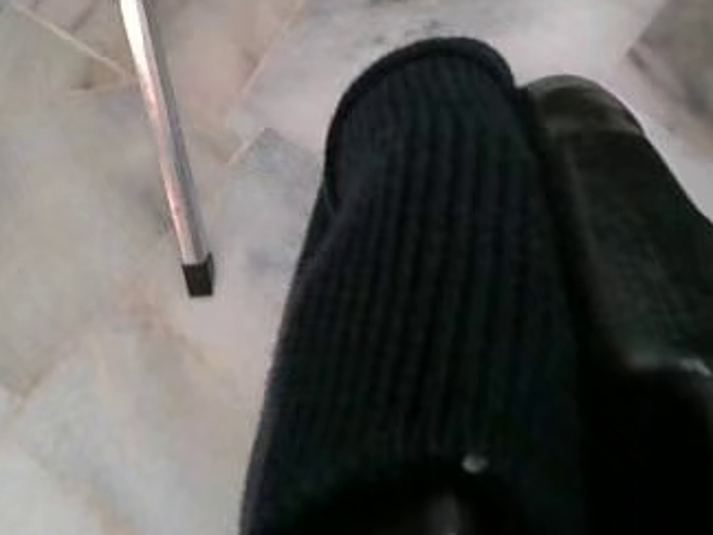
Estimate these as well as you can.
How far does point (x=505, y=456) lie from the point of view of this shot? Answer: 7.3 centimeters, roughly.
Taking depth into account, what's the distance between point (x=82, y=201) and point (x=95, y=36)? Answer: Close to 19.9 centimeters.
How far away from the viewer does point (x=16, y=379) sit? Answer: Estimated at 81.1 centimeters.
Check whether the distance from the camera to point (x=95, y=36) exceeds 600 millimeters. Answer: yes
